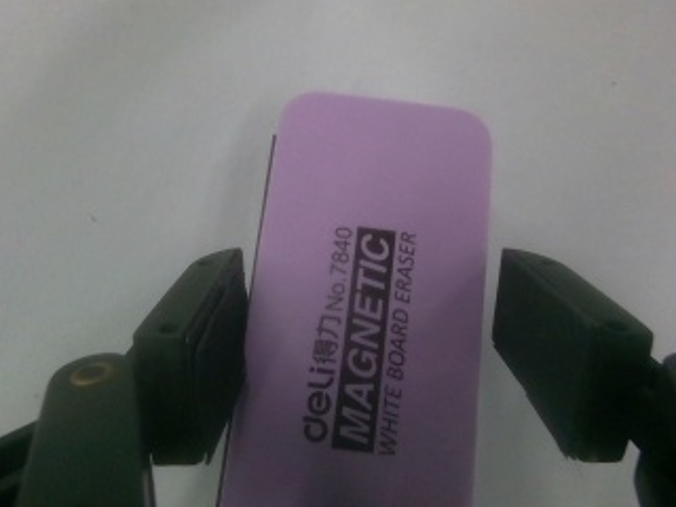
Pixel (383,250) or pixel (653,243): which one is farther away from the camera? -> pixel (653,243)
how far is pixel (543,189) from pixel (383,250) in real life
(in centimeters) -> 7.8 cm
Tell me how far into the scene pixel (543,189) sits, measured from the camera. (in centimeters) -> 13.9 cm
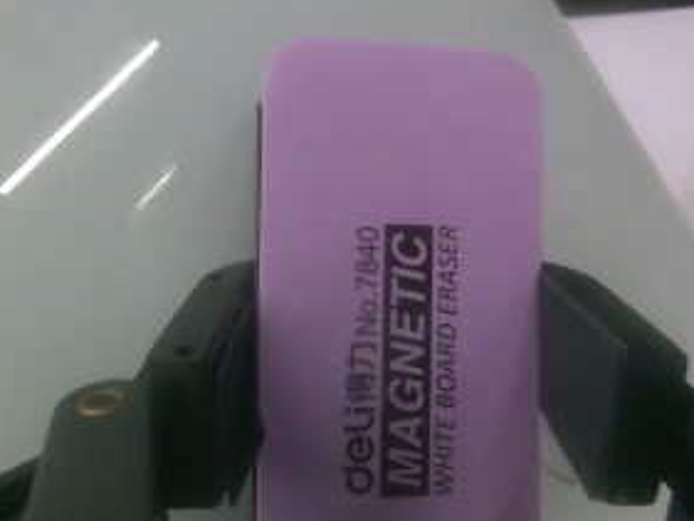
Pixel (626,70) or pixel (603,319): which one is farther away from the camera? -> pixel (626,70)
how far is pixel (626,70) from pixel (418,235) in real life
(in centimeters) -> 40.4 cm
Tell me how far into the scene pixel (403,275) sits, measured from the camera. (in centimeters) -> 8.1 cm
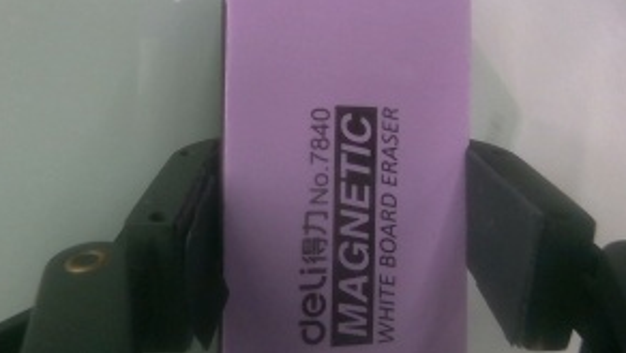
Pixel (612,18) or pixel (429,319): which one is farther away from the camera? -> pixel (612,18)
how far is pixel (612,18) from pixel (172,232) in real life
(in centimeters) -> 23.3 cm
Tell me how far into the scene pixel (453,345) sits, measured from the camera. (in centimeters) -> 8.6 cm
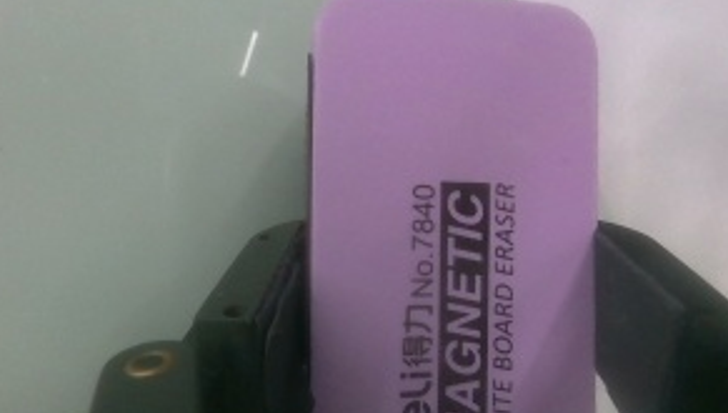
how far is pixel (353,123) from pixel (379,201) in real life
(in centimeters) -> 1.2 cm
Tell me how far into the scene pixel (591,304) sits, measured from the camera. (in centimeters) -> 8.2 cm
